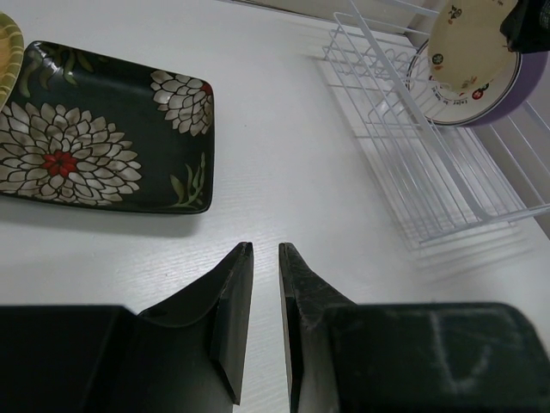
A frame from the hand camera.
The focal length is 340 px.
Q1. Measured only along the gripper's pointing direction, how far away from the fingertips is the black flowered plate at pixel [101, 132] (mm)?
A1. Roughly 193mm.

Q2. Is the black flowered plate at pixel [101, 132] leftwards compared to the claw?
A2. Yes.

